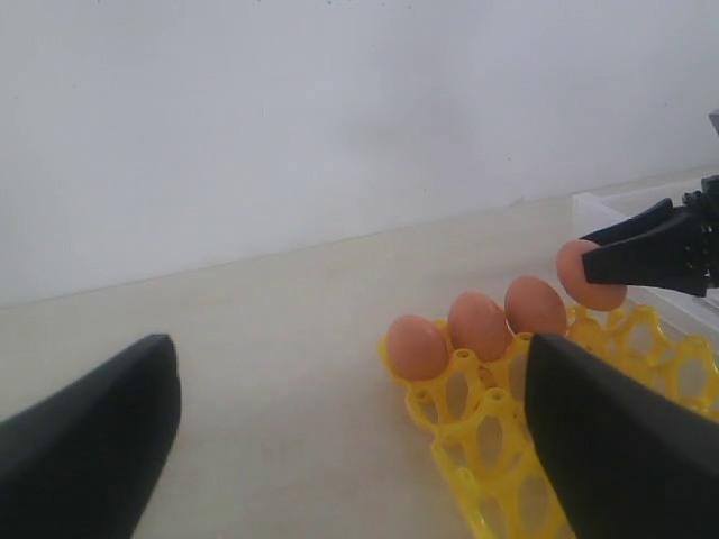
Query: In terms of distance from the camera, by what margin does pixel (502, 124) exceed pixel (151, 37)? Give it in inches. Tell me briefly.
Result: The gap is 6.4 in.
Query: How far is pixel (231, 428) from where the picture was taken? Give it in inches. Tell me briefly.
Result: 16.3 in, roughly.
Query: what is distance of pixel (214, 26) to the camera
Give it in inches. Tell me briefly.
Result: 22.0 in, roughly.
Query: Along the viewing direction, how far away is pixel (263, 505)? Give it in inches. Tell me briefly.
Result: It's 13.6 in away.
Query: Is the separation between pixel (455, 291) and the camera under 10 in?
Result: No.
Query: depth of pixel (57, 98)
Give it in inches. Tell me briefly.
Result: The depth is 22.1 in.
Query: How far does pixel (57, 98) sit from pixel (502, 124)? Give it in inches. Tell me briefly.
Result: approx 20.1 in
